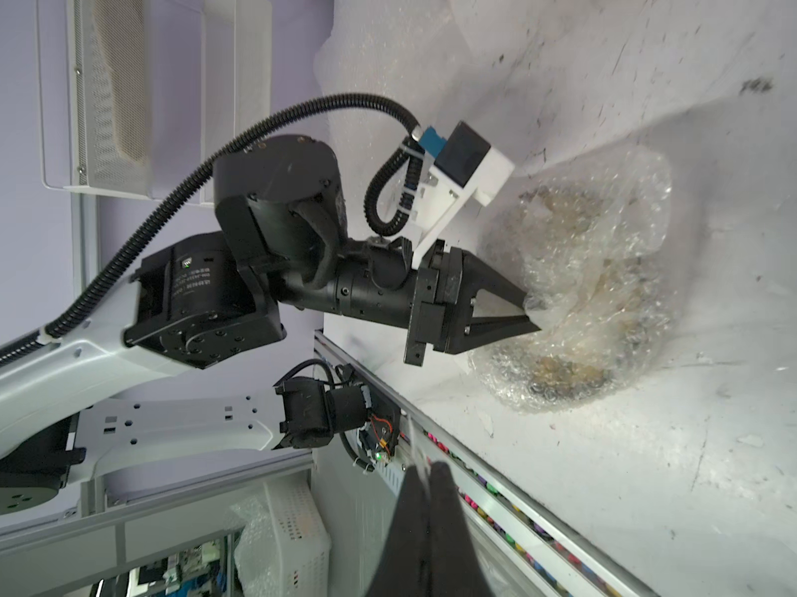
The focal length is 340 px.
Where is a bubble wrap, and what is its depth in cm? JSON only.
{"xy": [575, 241], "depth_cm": 23.1}
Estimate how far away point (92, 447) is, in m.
0.32
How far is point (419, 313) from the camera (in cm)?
21.9
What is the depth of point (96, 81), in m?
0.45
